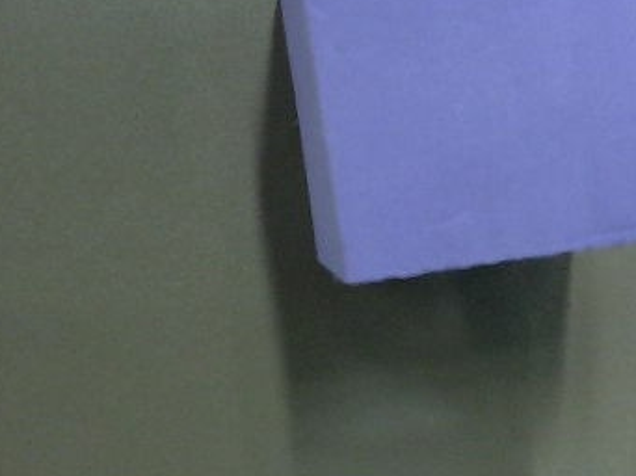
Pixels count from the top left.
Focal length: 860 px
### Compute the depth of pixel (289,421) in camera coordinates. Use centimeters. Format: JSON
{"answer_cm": 19.1}

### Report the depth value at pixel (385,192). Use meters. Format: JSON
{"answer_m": 0.130}

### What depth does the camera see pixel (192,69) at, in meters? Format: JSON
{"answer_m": 0.186}

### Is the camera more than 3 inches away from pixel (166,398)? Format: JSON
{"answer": true}

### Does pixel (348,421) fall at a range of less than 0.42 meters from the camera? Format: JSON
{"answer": true}

